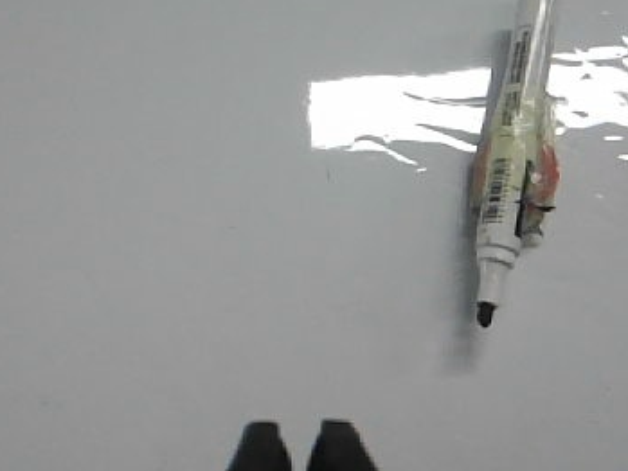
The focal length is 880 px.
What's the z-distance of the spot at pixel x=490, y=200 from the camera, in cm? about 29.5 cm
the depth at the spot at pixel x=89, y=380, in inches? about 11.6 in
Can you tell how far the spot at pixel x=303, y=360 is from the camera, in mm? about 298 mm
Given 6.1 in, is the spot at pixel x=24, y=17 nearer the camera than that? no
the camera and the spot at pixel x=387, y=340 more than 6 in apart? yes
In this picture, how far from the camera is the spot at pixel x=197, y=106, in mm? about 331 mm
